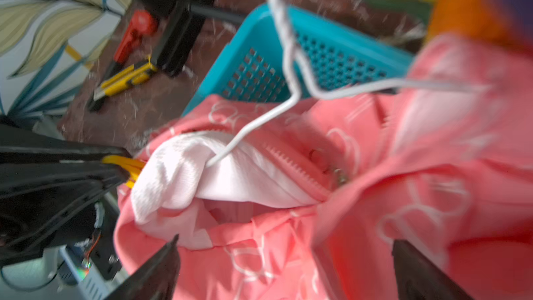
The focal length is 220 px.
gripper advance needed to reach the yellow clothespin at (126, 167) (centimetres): 5.4
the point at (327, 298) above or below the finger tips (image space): below
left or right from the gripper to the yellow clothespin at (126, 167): left
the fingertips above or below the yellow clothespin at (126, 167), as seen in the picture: below
